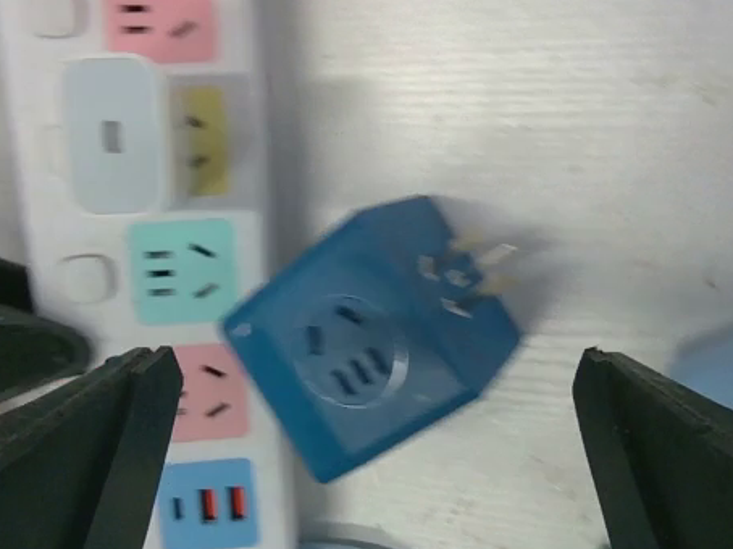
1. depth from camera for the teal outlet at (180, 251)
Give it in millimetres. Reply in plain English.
Looking through the camera, the teal outlet at (180, 251) is about 230mm away.
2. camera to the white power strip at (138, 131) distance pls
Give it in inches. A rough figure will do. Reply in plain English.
The z-distance from the camera to the white power strip at (138, 131) is 7in.
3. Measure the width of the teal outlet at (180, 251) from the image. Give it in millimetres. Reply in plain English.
The width across the teal outlet at (180, 251) works out to 34mm.
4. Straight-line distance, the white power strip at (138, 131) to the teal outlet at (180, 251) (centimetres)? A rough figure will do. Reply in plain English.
Taking depth into account, the white power strip at (138, 131) and the teal outlet at (180, 251) are 6cm apart.
